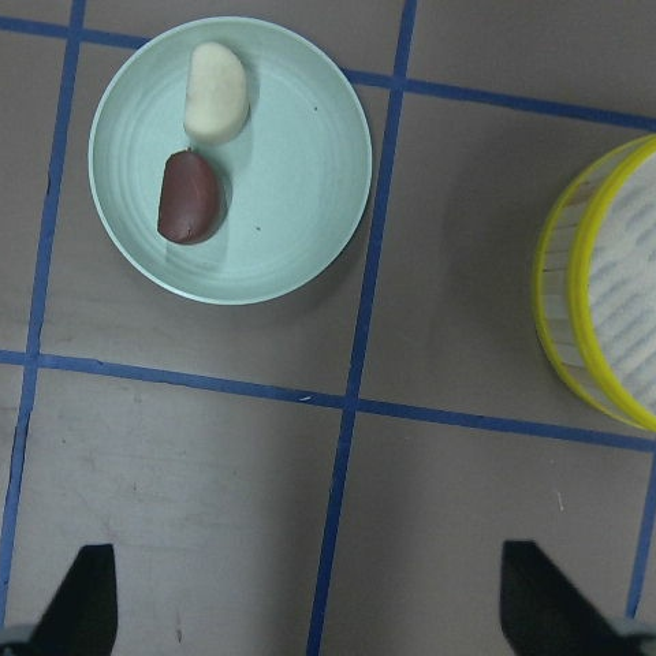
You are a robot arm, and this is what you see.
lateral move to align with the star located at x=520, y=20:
Can't see any star
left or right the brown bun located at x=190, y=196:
Left
